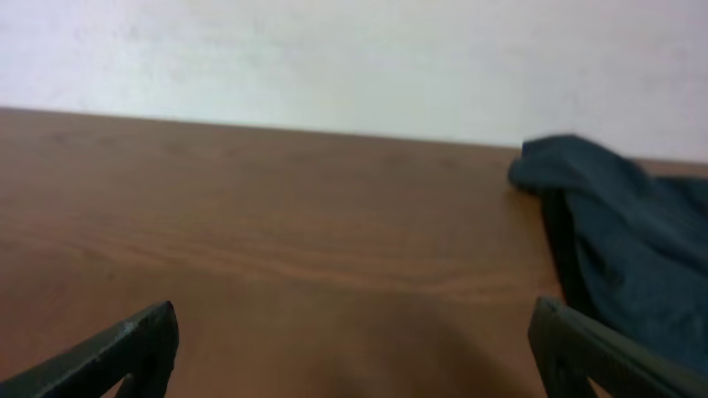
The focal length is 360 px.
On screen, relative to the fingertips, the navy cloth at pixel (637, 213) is higher.
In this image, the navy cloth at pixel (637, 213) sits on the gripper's right.
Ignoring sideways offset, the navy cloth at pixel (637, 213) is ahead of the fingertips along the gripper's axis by 26.5cm.
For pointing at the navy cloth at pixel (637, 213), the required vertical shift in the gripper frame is down.
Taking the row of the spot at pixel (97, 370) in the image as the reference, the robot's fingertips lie above it.
